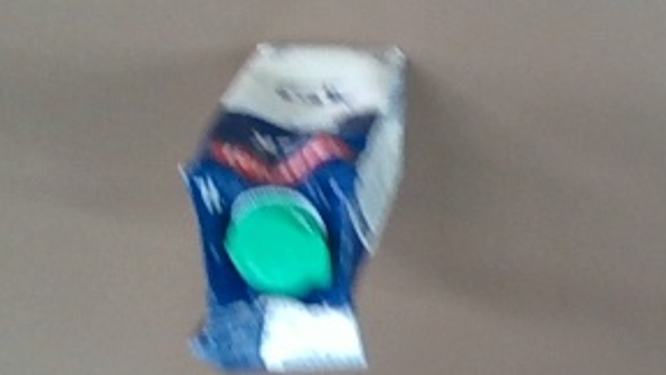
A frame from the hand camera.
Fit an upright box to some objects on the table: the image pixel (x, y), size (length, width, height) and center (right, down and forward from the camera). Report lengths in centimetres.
1. blue white snack bag: [294, 179], [7.6, 7.5, 19.5], [-0.9, -0.6, 39.7] cm

